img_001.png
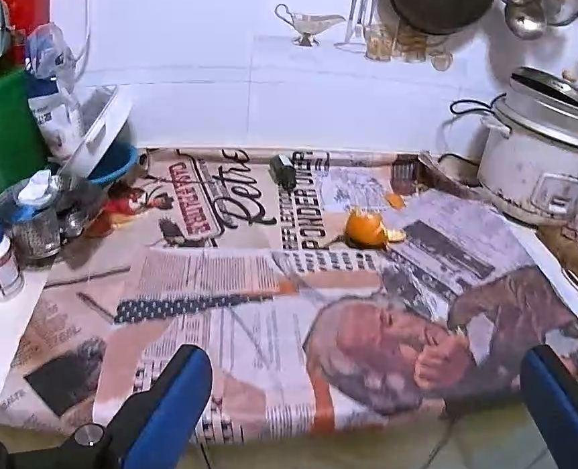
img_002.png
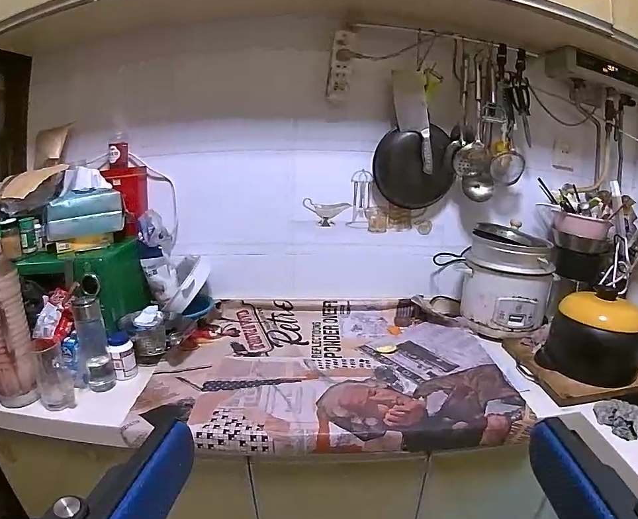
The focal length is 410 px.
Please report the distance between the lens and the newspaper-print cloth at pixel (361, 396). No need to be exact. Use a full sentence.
The image puts the newspaper-print cloth at pixel (361, 396) at a depth of 74cm.

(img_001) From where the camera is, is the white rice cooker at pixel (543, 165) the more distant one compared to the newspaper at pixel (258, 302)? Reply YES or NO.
YES

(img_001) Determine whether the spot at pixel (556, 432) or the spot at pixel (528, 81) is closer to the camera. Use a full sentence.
Comparing the spot at pixel (556, 432) and the spot at pixel (528, 81), the smaller distance from the camera belongs to the spot at pixel (556, 432).

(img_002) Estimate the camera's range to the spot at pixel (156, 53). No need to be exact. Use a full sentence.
The camera's distance to the spot at pixel (156, 53) comes out to 98cm.

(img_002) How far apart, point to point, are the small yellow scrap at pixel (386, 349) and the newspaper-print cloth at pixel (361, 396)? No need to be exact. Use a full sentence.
The small yellow scrap at pixel (386, 349) and the newspaper-print cloth at pixel (361, 396) are 21cm apart.

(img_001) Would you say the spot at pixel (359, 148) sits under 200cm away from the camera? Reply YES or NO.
YES

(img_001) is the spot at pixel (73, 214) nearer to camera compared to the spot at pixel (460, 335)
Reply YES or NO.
NO

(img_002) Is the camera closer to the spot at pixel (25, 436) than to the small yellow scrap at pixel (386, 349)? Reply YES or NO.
YES

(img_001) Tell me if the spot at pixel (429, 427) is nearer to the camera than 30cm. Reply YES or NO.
NO

